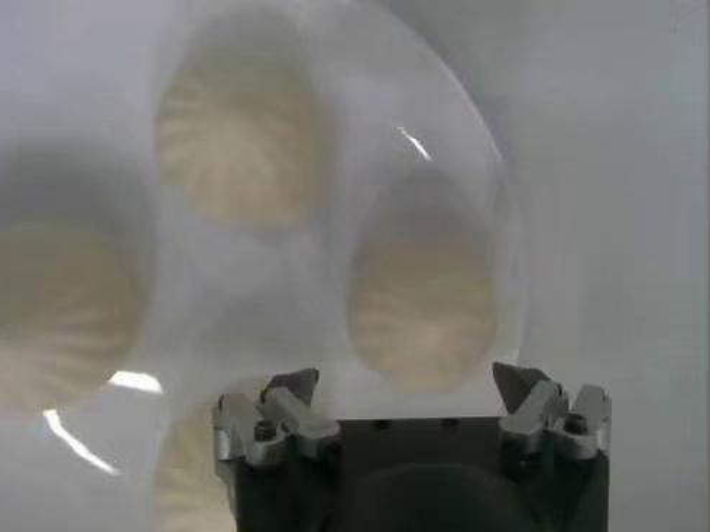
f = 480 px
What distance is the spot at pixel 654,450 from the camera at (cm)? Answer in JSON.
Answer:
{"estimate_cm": 31.5}
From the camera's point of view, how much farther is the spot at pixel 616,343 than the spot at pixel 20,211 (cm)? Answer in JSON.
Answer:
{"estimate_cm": 7.5}
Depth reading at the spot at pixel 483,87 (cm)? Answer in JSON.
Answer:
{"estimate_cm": 28.4}
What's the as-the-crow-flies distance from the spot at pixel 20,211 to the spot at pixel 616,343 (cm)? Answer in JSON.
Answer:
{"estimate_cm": 34.9}
